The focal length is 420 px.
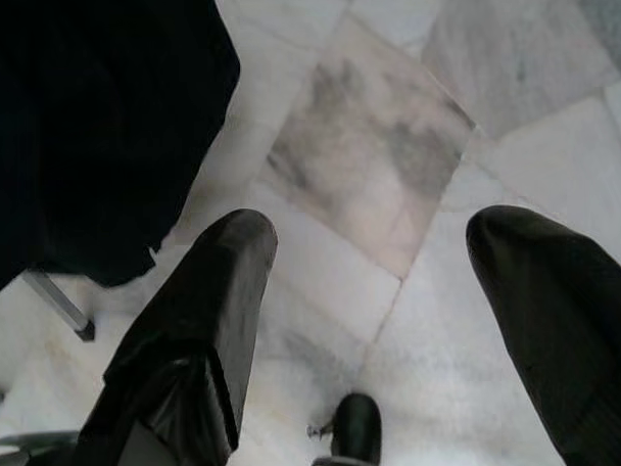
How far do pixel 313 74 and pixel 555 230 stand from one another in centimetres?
75.0

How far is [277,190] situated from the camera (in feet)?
2.38

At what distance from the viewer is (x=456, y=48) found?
72.1 centimetres

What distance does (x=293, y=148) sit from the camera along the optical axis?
736 mm

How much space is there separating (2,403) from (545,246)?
940 mm

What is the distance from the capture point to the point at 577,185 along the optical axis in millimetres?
639

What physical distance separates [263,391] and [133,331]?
0.64 m

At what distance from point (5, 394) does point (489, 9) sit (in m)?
1.11

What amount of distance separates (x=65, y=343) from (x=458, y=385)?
668mm

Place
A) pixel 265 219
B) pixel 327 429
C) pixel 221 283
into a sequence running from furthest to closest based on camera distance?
pixel 327 429
pixel 265 219
pixel 221 283

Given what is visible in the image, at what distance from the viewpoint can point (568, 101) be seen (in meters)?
0.67

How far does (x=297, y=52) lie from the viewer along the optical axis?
2.568 ft

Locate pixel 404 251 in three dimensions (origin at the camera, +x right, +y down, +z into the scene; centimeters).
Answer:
(15.1, 3.0, 66.1)

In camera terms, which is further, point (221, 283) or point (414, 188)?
point (414, 188)

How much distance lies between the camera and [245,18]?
2.726 feet

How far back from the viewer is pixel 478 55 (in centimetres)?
71.1

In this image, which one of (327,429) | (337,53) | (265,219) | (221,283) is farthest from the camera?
(337,53)

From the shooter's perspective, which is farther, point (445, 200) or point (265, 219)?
point (445, 200)

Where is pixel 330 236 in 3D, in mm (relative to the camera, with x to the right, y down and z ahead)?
(34, 6, 688)

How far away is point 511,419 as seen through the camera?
1.931ft

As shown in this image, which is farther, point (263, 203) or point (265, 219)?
point (263, 203)

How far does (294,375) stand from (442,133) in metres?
0.47

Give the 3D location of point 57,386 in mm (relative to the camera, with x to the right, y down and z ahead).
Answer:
(-444, 270, 721)
